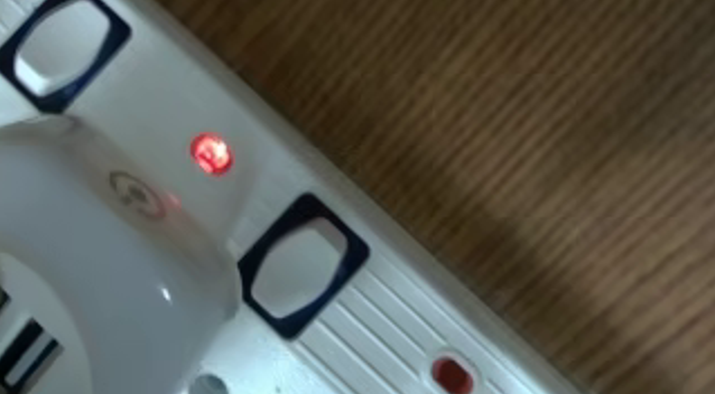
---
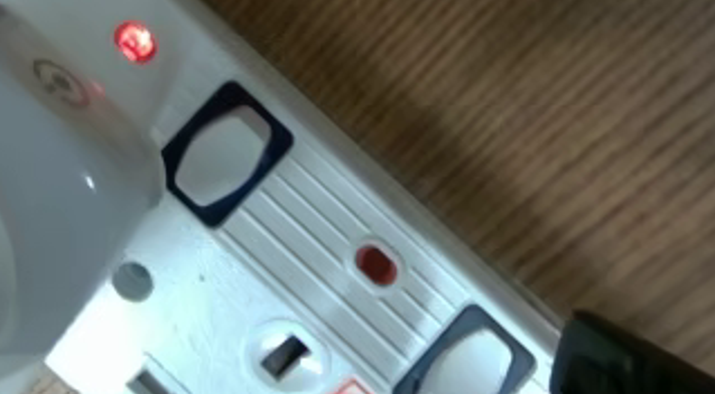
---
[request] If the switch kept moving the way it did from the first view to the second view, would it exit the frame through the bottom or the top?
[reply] the top
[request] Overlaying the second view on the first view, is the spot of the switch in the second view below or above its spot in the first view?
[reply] above
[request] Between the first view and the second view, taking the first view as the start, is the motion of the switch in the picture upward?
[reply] yes
